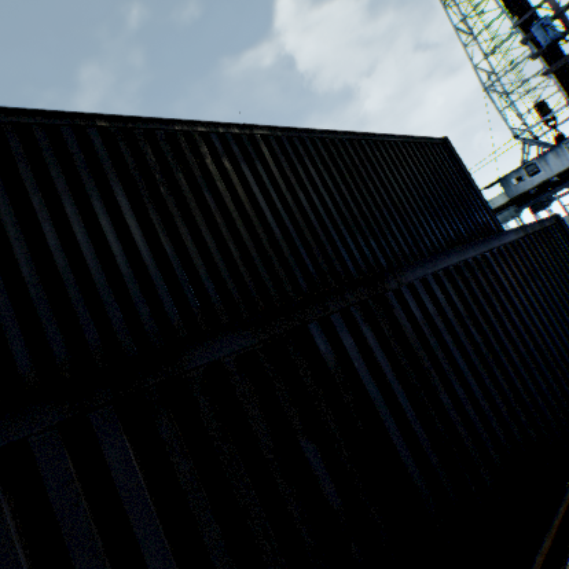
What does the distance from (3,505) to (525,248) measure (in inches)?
304

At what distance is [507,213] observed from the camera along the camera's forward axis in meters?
37.1

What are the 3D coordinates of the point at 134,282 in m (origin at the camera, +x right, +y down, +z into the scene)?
(-1.51, -0.02, 4.20)

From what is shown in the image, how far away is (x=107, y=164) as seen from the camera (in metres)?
4.62

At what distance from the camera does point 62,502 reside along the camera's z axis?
5.98ft

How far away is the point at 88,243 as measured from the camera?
4054 millimetres

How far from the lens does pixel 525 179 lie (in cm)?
3467

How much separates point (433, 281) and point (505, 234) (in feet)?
9.02

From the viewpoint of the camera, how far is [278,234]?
6.01m

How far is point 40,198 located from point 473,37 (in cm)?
4344

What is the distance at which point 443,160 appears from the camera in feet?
37.1

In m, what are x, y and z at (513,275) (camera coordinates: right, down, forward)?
(3.14, -0.11, 6.68)

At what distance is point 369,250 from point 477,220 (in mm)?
4860

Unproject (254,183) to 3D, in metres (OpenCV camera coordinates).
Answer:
(-0.45, -1.39, 6.16)

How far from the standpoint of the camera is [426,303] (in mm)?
4728

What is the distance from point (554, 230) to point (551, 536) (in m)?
6.33

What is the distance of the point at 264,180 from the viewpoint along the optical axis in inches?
249
